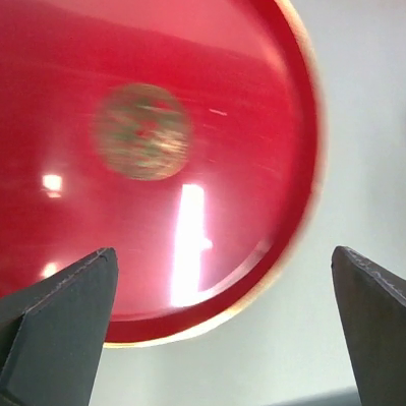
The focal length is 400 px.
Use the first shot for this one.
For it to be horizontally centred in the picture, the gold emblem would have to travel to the right.
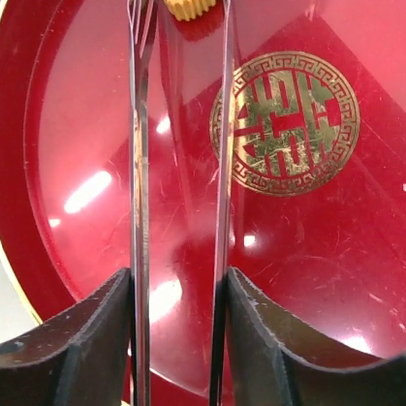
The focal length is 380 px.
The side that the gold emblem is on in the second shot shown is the right.
